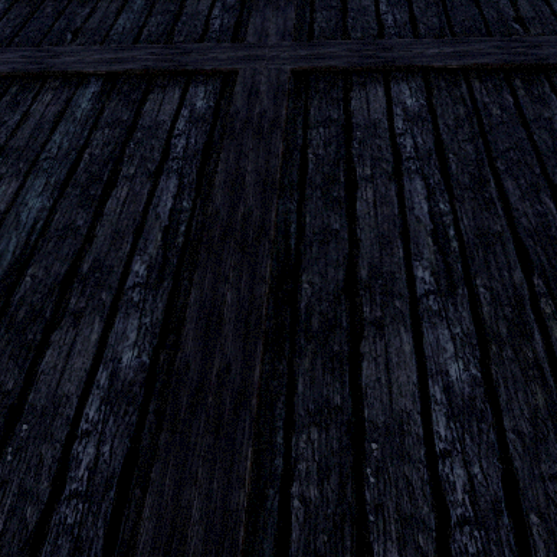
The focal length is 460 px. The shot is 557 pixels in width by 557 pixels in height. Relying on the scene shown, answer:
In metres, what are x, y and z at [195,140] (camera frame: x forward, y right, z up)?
(2.48, -0.45, 0.73)

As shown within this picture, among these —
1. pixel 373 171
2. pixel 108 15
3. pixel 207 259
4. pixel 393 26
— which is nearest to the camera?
pixel 207 259

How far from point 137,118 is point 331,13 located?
1.62 metres

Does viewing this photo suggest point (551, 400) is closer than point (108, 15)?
Yes

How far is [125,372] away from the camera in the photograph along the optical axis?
167cm

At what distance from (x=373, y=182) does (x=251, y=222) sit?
633mm

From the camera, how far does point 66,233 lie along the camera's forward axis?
211 centimetres

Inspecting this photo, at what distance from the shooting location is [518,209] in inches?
81.2

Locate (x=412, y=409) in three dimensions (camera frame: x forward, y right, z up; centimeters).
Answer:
(153, 45, -44)

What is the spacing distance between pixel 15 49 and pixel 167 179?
1800 millimetres

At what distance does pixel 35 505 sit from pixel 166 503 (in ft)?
1.39

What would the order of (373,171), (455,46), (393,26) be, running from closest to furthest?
(373,171), (455,46), (393,26)

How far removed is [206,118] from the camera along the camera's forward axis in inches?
102

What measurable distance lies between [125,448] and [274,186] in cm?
130

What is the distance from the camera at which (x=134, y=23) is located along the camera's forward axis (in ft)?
11.0

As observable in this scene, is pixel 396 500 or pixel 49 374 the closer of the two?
pixel 396 500

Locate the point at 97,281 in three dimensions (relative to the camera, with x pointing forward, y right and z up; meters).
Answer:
(1.93, -0.76, -0.01)

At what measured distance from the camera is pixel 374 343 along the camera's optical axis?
1692 mm

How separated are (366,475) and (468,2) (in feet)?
10.8

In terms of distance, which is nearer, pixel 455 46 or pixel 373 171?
pixel 373 171

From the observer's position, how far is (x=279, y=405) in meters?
1.57

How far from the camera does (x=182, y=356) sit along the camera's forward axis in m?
1.66

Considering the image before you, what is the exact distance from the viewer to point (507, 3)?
3224mm
